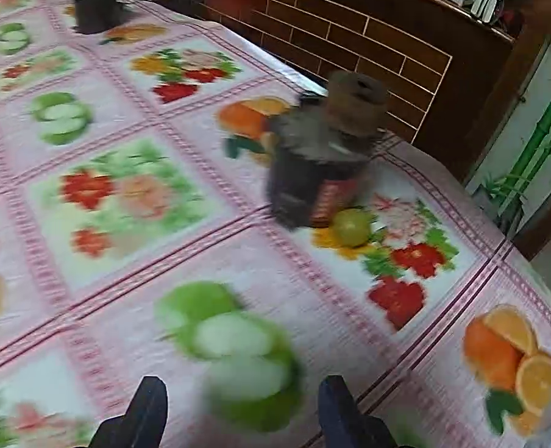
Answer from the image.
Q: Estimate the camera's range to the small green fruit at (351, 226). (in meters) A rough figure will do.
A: 0.22 m
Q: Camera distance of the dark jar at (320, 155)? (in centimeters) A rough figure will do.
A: 19 cm
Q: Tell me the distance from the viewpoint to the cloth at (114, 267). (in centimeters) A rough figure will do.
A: 19 cm
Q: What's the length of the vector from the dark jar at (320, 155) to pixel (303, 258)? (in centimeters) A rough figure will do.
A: 6 cm
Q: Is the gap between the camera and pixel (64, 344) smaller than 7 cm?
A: No
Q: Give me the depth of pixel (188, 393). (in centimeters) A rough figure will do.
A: 15 cm
